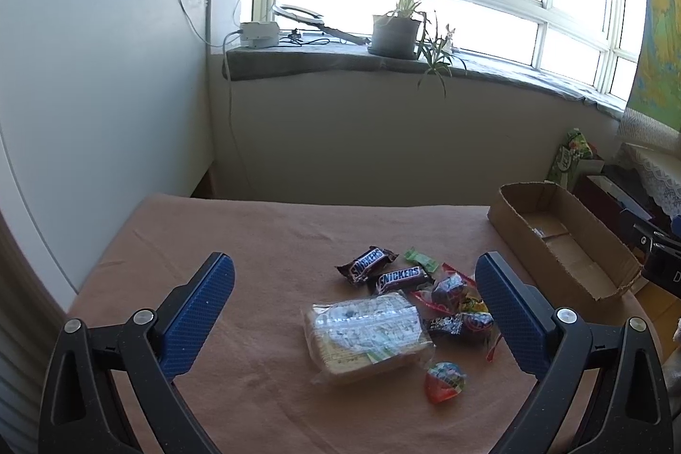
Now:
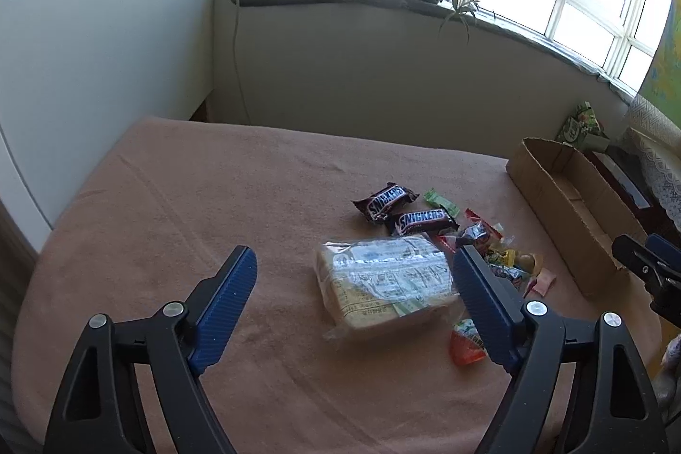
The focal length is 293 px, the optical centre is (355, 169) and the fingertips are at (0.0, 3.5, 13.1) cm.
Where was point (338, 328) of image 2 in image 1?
[321, 374]
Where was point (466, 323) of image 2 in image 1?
[440, 366]
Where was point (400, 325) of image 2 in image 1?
[376, 371]
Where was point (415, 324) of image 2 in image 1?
[391, 369]
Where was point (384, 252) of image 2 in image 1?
[361, 310]
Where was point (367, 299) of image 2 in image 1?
[343, 350]
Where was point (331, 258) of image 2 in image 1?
[314, 318]
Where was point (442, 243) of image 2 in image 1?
[417, 298]
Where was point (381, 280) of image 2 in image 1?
[356, 334]
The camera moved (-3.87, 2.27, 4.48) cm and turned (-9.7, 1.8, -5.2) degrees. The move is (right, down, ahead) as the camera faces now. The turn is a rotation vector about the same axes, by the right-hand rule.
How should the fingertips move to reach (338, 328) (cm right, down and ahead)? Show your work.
Match in image 1: (321, 374)
Lens distortion: too large to triangulate
Depth ≈ 19.5 cm
Right of the camera ≈ -1.3 cm
Down from the camera ≈ 11.8 cm
From the fingertips = (right, down, depth) − fingertips = (-1.3, 11.8, 19.5) − (0.0, 3.5, 13.1) = (-1.3, 8.3, 6.4) cm
Would closing now pinch that exact spot? no
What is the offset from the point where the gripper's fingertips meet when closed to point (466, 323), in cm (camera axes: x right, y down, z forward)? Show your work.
Match in image 1: (440, 366)
Lens distortion: too large to triangulate
Depth ≈ 21.9 cm
Right of the camera ≈ 9.8 cm
Down from the camera ≈ 13.5 cm
From the fingertips = (right, down, depth) − fingertips = (9.8, 13.5, 21.9) − (0.0, 3.5, 13.1) = (9.8, 10.0, 8.8) cm
Would closing now pinch that exact spot? no
